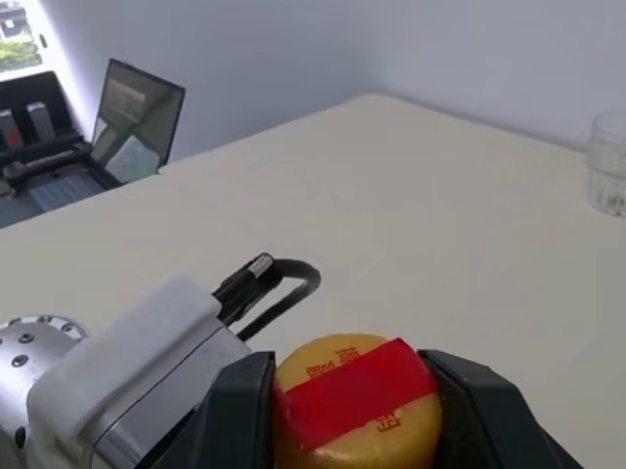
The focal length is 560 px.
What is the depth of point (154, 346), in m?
0.132
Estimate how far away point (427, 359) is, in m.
0.095
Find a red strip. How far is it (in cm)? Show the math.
Position in the image: (361, 392)
Opposite edges: (287, 423), (423, 363)
Size in pixels = √((423 − 287)² + (423 − 363)²) = 149 px
Physical size ≈ 2.4 cm
Distance = focal length × physical size / size in pixels = 560 × 2.4 / 149 = 9.0 cm
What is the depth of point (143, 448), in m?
0.127
